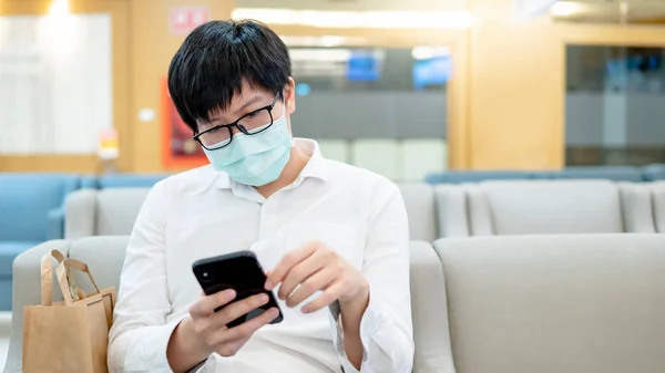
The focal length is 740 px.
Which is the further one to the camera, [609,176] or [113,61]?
[113,61]

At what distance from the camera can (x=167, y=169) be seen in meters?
10.0

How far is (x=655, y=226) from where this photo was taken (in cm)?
372

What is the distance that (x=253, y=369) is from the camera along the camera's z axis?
1.59m

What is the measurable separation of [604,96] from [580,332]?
9.58 metres

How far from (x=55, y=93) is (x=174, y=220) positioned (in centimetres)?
901

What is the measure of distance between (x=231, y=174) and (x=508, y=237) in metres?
0.74

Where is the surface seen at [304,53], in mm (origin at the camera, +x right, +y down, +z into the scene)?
(-383, -1804, 10094)

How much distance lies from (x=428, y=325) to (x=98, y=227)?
2.65m

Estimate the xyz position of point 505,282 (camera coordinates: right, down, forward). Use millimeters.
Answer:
(425, 236, 1824)

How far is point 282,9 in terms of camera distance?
33.0ft

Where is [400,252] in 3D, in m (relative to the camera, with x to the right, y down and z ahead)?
(0.15, 0.15, 1.63)

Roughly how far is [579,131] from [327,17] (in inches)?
154

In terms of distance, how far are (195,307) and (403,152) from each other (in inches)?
360

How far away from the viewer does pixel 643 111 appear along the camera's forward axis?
10797mm

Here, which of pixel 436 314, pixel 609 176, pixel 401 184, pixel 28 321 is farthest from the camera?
pixel 609 176

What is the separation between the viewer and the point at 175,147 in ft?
33.0

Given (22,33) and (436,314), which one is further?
(22,33)

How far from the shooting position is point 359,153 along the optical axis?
10305 mm

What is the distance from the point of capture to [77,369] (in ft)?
5.00

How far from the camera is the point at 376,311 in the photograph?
141cm

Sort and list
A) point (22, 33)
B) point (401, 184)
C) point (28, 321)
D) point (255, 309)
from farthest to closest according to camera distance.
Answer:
point (22, 33)
point (401, 184)
point (28, 321)
point (255, 309)

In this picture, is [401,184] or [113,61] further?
[113,61]
